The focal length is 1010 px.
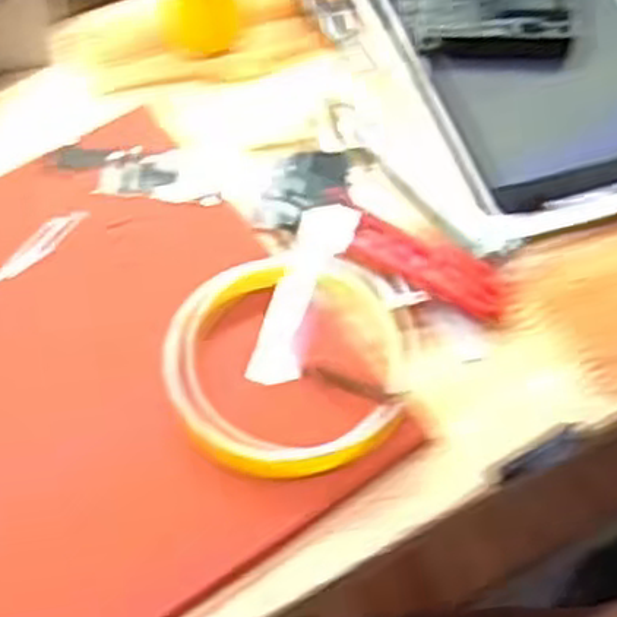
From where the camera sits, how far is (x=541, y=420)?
0.368 meters

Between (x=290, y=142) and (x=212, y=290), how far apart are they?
88mm

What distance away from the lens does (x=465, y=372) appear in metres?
0.376

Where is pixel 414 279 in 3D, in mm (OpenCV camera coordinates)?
(41, -11, 390)

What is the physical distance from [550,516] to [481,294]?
64.6 cm

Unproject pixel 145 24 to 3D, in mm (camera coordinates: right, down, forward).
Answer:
(-74, -128, 464)

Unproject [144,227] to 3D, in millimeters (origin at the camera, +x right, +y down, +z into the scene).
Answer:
(-65, -32, 402)

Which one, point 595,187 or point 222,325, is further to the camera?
point 595,187

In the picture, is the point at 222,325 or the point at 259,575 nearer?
the point at 259,575

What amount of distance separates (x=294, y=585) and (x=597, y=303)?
0.530 ft

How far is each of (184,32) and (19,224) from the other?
121mm

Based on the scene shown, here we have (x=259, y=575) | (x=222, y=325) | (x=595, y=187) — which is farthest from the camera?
(x=595, y=187)

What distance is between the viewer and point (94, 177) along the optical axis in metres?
0.414

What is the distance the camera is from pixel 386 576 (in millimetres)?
871

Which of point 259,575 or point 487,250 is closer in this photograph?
point 259,575

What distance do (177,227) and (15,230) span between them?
6.4cm

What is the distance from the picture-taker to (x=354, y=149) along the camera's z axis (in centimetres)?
42.7

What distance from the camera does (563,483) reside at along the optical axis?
3.247 ft

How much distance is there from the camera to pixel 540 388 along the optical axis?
1.230 ft

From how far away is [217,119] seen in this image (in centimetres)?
43.5

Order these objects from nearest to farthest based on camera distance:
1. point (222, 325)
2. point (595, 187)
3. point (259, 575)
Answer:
point (259, 575), point (222, 325), point (595, 187)

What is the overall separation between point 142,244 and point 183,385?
0.073m

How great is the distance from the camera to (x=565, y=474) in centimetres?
98.4
